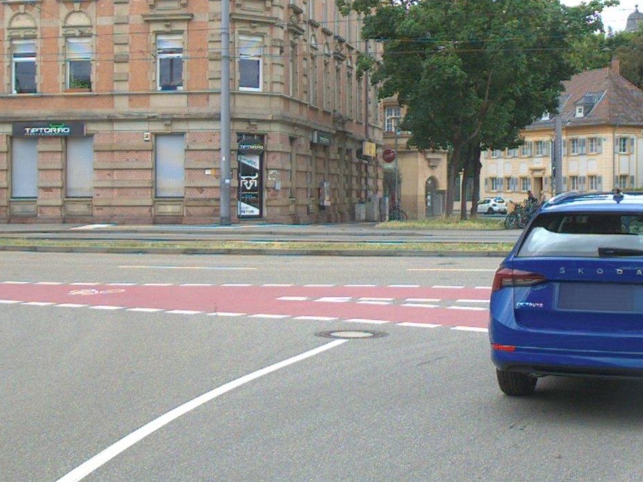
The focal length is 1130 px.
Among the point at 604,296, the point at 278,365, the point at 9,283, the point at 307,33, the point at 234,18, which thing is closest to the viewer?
the point at 604,296

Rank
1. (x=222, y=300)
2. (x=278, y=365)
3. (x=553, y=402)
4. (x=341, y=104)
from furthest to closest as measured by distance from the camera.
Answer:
(x=341, y=104)
(x=222, y=300)
(x=278, y=365)
(x=553, y=402)

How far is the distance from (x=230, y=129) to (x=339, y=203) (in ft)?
46.8

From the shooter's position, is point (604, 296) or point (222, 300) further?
point (222, 300)

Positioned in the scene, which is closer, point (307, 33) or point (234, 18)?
point (234, 18)

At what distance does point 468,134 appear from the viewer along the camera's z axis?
161ft

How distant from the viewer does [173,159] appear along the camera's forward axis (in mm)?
43788

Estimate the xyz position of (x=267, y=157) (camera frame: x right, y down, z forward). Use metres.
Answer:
(-2.11, -3.12, 44.09)

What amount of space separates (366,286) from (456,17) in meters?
35.2

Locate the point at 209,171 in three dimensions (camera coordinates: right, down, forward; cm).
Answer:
(-426, -255, 4319)

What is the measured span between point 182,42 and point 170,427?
122 feet

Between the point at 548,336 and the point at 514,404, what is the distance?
2.49ft

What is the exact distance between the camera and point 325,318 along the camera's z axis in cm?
1333

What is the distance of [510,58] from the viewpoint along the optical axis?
40.8 m

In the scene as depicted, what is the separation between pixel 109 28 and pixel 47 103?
3.73 m

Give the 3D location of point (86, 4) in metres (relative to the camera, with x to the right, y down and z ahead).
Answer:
(-9.16, -8.78, 44.16)

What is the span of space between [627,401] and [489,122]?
39.2 m

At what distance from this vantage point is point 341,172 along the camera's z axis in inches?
2209

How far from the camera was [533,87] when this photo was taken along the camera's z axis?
2127 inches

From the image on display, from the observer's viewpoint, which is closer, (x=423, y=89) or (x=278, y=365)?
(x=278, y=365)

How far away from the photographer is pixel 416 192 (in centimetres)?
7595

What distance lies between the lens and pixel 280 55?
44.2 m

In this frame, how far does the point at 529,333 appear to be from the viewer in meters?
7.17
